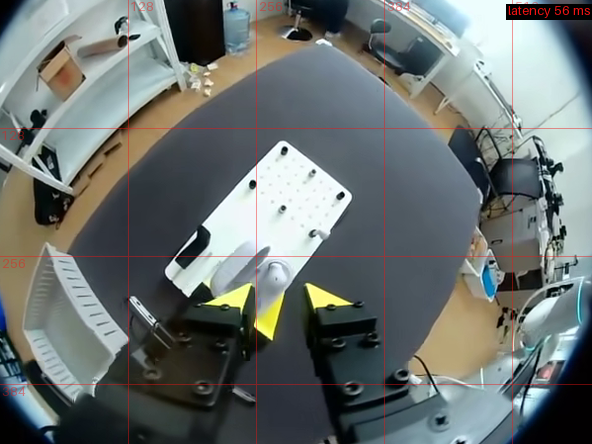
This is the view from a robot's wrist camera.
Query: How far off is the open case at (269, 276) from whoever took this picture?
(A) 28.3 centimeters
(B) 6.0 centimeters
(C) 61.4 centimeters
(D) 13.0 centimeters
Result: D
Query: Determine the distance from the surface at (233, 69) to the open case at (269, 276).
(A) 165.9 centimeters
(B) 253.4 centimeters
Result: A
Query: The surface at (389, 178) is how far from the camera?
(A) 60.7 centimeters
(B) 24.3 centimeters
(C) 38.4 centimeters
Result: C
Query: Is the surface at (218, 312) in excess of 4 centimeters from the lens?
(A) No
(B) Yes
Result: B
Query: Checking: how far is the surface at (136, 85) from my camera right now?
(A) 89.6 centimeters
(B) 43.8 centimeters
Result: A
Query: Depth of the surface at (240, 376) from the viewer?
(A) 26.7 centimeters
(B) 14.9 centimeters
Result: A
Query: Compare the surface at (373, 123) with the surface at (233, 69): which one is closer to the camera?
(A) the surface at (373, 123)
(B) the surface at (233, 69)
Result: A
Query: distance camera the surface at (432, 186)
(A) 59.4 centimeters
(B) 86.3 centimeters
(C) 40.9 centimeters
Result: C
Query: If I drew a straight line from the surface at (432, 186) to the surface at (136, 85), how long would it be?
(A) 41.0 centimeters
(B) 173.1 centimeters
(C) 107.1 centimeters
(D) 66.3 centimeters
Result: B
